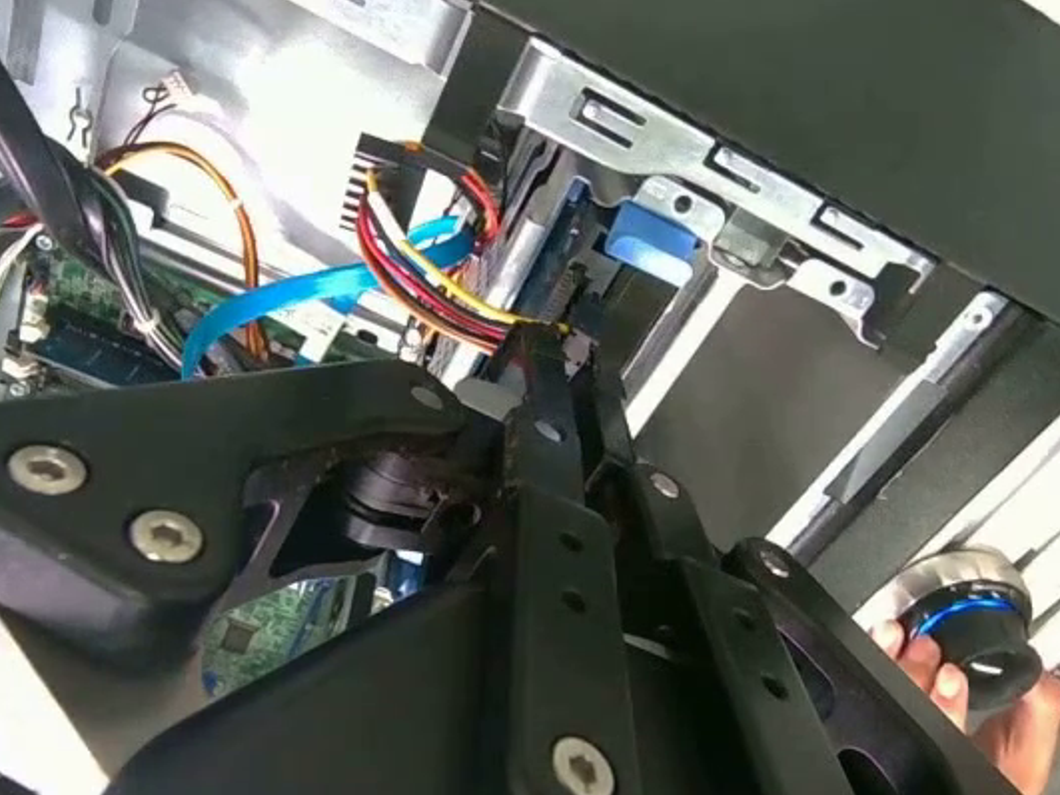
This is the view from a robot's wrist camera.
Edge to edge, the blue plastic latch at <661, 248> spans 0.4 inches.
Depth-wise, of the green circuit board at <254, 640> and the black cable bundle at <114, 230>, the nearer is the black cable bundle.
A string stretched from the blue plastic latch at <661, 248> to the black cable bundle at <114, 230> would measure 6.5 inches.
